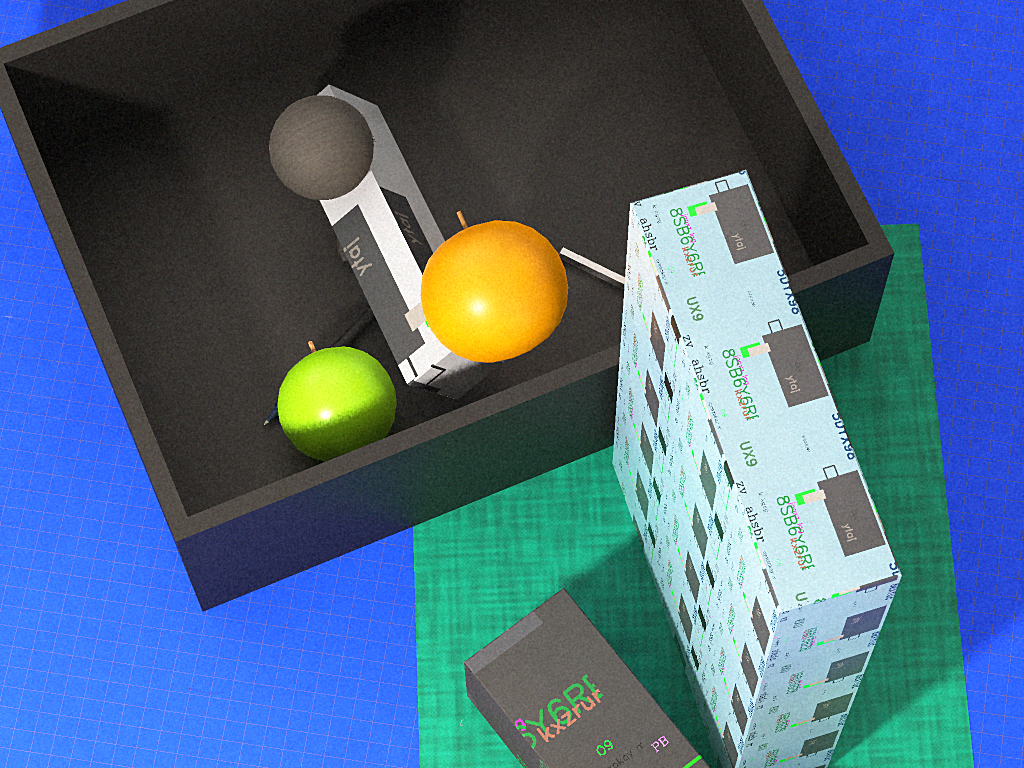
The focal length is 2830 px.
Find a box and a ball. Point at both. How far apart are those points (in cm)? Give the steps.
Box: at (744, 481), depth ≈ 119.9 cm
Ball: at (321, 147), depth ≈ 151.0 cm
Offset in the image plane ≈ 26.1 cm
Depth offset = 151.0 - 119.9 = 31.1 cm
Total distance = √(offset in the image plane² + depth offset²) = √(26.1² + 31.1²) = 40.6 cm
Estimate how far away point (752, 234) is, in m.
1.242
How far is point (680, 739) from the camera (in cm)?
143.4
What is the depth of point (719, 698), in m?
1.421
